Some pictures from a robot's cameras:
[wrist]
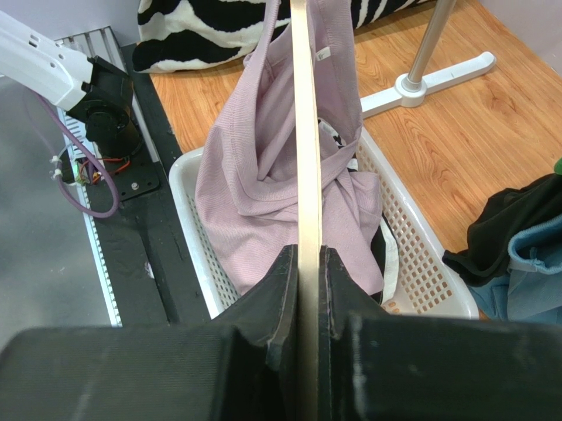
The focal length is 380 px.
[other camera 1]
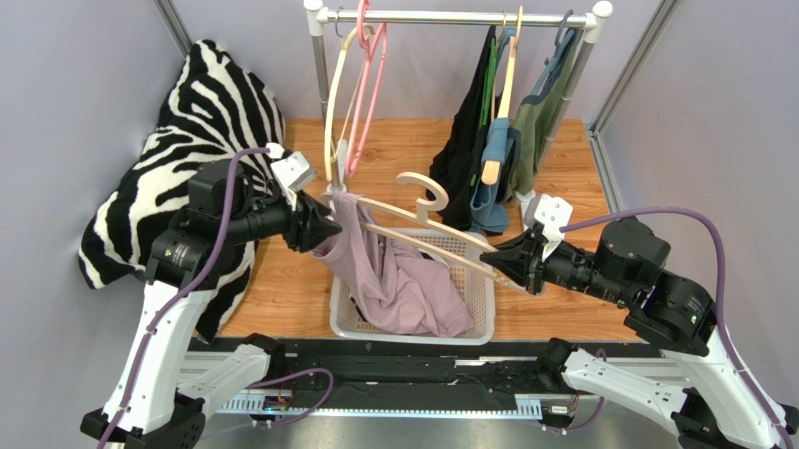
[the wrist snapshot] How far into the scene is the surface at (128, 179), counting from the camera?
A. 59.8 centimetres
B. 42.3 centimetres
A

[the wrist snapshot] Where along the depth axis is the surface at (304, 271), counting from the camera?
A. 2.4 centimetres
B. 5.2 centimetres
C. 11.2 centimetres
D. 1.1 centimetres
C

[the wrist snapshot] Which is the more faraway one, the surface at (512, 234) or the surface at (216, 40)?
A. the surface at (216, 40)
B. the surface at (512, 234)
A

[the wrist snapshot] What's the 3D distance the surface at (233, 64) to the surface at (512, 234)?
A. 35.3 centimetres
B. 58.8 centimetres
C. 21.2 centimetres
B

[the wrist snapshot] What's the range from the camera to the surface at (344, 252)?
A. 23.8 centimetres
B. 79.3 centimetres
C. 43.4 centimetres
C

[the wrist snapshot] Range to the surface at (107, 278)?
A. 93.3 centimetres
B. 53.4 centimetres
B

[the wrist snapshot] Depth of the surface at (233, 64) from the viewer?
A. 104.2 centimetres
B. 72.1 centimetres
B

